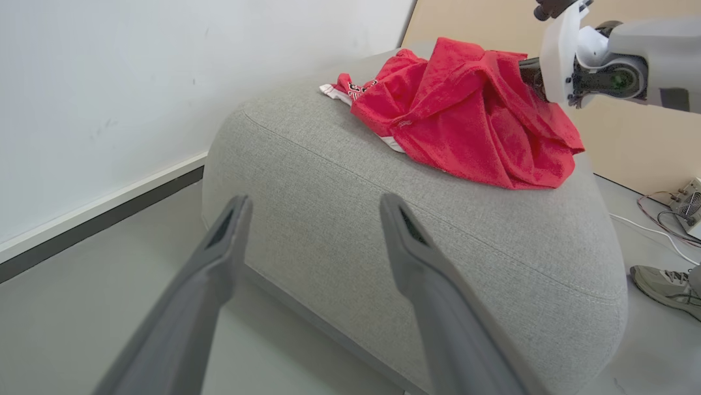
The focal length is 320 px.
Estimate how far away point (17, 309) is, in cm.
45.7
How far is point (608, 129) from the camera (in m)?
1.284
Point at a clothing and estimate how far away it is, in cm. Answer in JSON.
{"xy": [464, 119], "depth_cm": 35.2}
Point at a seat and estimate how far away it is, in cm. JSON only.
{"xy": [477, 236], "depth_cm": 33.3}
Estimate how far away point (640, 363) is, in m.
0.643
